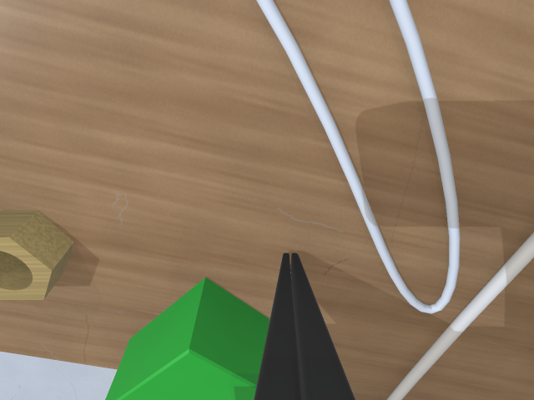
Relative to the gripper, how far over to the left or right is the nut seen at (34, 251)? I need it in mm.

Left: 94 mm.

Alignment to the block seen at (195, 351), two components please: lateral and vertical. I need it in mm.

Left: 35 mm, down: 16 mm.

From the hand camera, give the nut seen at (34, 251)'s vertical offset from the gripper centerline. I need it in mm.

Up: 13 mm.

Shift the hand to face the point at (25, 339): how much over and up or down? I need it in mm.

Left: 136 mm, down: 61 mm.

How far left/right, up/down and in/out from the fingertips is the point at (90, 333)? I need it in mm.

Left: 100 mm, down: 55 mm, forward: 7 mm.

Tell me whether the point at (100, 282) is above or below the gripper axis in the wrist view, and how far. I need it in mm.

Down: 18 mm.

